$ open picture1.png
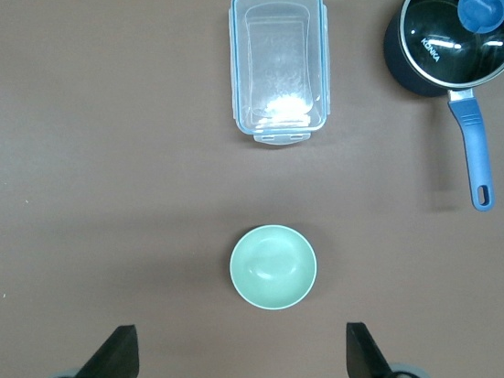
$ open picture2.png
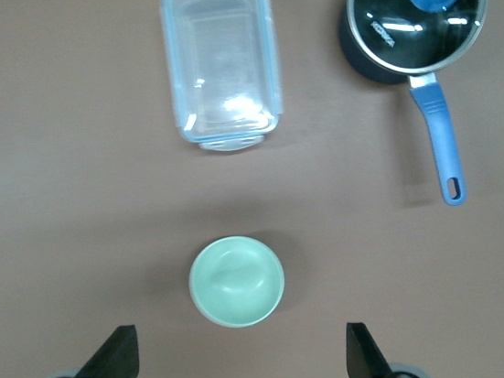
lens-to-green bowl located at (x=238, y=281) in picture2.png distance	54.4 cm
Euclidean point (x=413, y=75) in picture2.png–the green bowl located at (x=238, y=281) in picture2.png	38.1 cm
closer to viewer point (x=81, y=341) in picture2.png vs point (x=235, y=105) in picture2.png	Point (x=235, y=105) in picture2.png
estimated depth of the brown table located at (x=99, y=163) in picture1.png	59.7 cm
